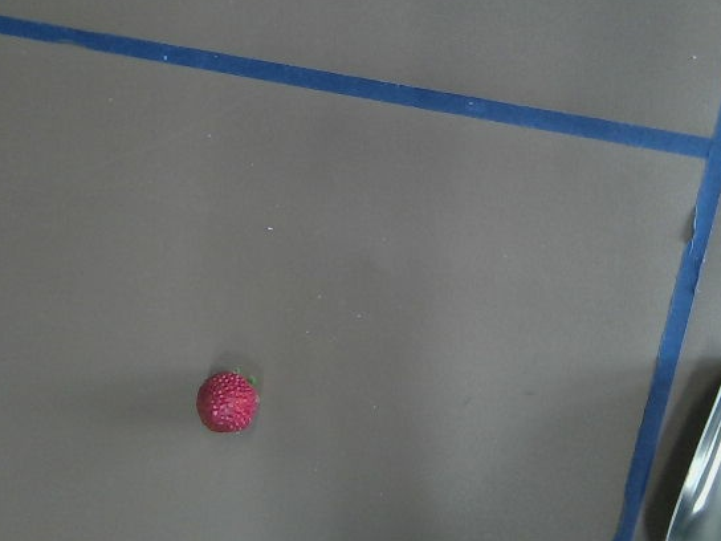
If I'm looking through this camera, how far away is point [453, 69], in centimeters? Answer in JSON. -> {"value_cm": 30.7}
Tell me how far into the scene point [353, 247] sits, measured from the camera. [centimeters] Answer in JSON. -> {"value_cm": 32.2}
How much distance separates the camera from point [594, 285], in centimeters? Answer in JSON. -> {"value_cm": 30.6}
Work out how far point [363, 418] is from the camera's viewpoint. [centimeters] Answer in JSON. -> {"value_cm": 32.9}
Is point [479, 101] more distant from the camera than 41 cm? Answer in JSON. -> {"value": false}
